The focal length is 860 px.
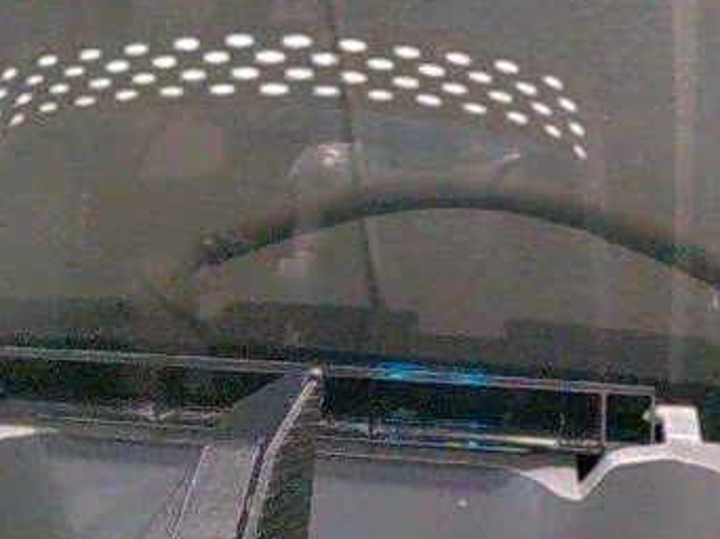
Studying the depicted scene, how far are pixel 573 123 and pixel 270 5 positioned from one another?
5.39 inches

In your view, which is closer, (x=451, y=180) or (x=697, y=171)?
(x=697, y=171)

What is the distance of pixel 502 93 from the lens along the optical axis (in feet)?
1.151

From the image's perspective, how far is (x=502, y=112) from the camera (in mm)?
353

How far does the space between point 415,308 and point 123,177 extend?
14.6 centimetres

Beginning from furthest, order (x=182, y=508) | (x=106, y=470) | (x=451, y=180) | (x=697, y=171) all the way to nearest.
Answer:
(x=106, y=470), (x=451, y=180), (x=697, y=171), (x=182, y=508)

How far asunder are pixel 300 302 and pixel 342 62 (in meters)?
0.108

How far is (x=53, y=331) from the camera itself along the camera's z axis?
1.369ft

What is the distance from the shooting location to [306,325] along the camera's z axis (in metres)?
0.391

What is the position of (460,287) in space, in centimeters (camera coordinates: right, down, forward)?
(4.5, 0.7, 37.1)

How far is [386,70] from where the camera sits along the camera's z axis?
360mm

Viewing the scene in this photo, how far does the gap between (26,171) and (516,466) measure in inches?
10.22

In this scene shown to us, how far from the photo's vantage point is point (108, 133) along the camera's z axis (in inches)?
15.51

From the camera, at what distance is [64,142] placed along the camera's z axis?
1.309ft

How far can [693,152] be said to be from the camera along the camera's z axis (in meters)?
0.333

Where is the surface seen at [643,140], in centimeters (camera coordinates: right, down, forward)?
(11.6, -5.4, 33.9)

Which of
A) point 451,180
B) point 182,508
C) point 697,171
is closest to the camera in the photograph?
point 182,508

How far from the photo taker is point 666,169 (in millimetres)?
338

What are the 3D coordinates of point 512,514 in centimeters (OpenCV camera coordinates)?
(6.6, 10.5, 35.8)

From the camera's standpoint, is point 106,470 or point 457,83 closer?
point 457,83

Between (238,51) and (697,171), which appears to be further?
(238,51)

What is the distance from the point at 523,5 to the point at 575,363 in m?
0.152

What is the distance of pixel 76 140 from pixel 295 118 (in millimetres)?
103
